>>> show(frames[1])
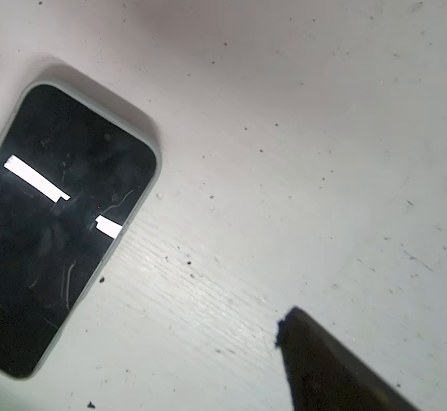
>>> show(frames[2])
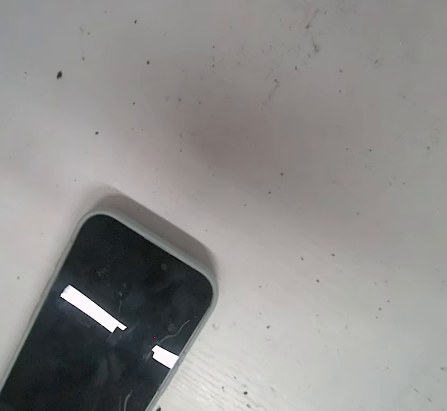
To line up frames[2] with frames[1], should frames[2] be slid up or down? up
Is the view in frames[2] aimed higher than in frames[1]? yes
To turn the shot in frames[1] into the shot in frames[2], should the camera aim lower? no
